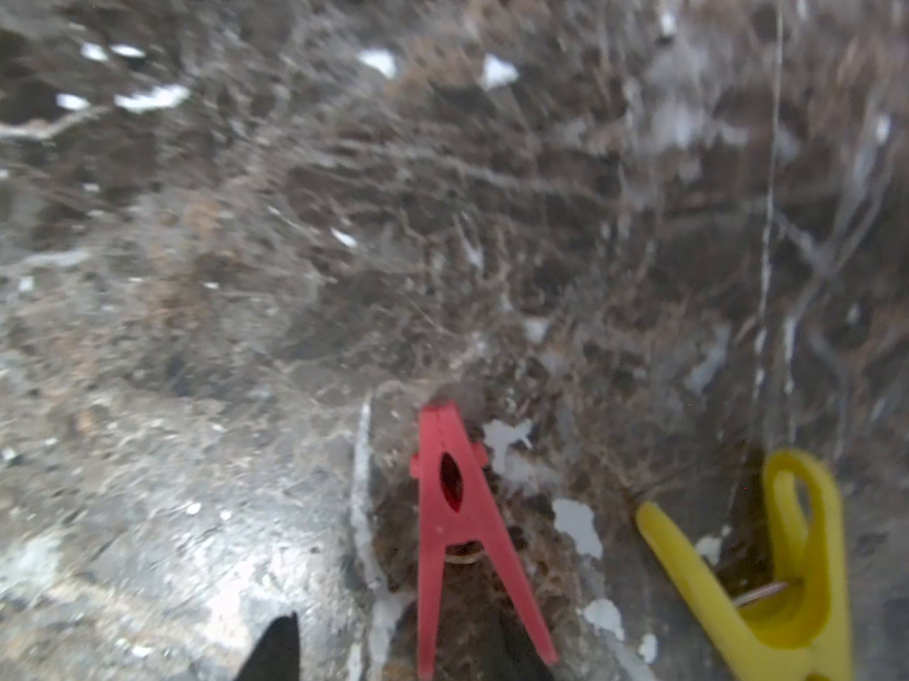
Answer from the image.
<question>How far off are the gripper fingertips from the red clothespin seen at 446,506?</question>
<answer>About 0.025 m from the red clothespin seen at 446,506.</answer>
